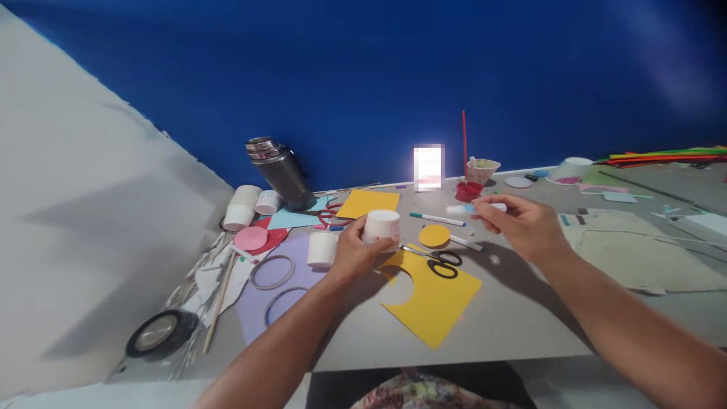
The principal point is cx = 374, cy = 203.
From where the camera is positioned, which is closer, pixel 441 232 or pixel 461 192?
pixel 441 232

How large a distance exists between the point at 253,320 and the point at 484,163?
2.214 ft

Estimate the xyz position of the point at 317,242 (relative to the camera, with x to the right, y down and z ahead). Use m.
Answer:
(-0.113, 0.103, 0.358)

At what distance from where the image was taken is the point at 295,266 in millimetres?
365

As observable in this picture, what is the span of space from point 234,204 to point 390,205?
1.363ft

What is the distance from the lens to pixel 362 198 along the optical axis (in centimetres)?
52.3

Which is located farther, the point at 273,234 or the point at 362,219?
the point at 273,234

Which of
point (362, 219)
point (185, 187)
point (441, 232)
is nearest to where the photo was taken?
point (362, 219)

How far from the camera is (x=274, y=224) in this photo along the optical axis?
47.2 cm

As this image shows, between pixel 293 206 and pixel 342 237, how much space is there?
305 millimetres

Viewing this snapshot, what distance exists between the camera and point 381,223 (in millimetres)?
275

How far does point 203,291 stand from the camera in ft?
1.125

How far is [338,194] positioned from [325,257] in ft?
0.936

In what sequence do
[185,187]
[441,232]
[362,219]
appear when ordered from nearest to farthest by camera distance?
[362,219] < [441,232] < [185,187]

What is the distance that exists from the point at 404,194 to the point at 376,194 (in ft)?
0.273

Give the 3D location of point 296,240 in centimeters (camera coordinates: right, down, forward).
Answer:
(-18.1, 11.6, 41.9)

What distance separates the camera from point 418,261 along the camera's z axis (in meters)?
0.338

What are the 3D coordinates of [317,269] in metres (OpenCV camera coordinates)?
(-0.112, 0.173, 0.354)

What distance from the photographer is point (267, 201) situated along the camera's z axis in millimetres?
485

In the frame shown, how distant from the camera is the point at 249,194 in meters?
0.509

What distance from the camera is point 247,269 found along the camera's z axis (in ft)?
1.213

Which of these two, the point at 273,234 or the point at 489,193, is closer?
the point at 273,234

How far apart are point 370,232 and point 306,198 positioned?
300mm
